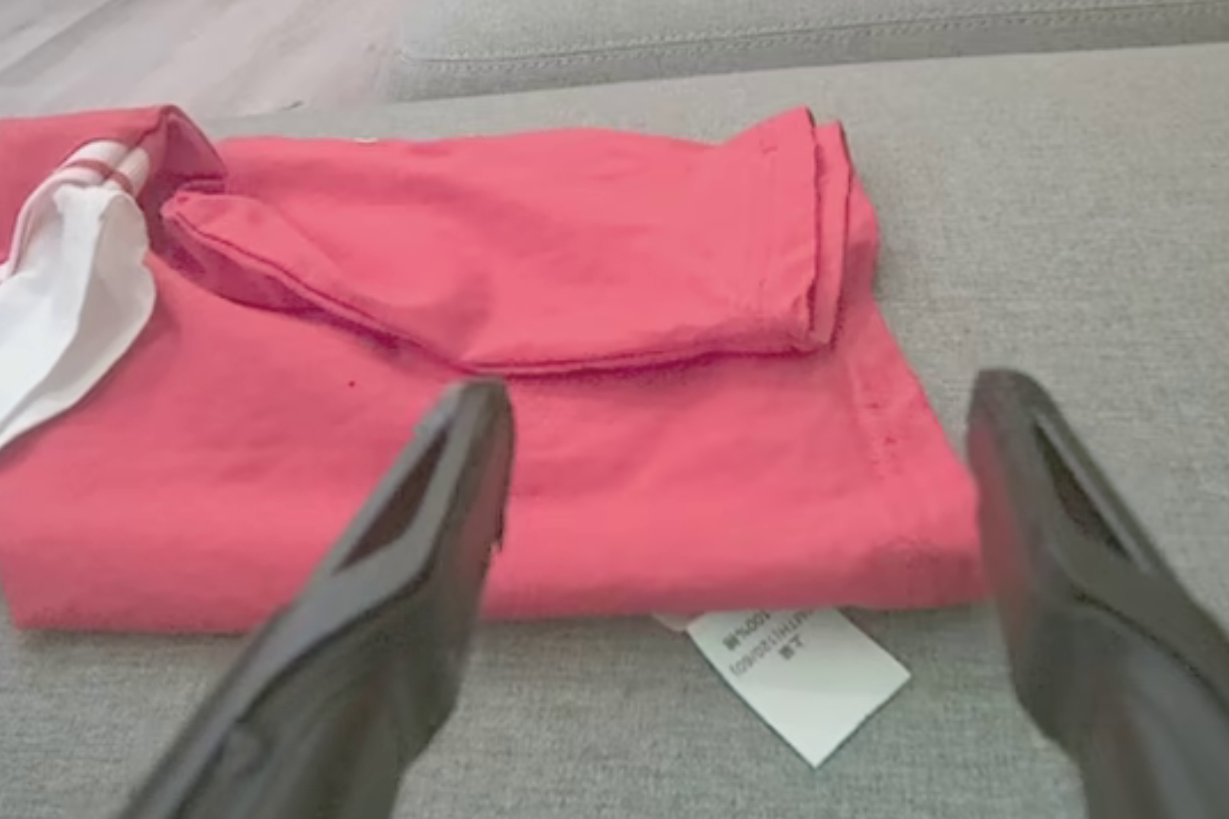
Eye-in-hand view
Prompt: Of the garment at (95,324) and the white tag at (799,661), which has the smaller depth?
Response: white tag

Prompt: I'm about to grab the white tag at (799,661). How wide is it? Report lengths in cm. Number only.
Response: 2.8

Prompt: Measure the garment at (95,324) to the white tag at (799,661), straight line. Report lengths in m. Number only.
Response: 0.186

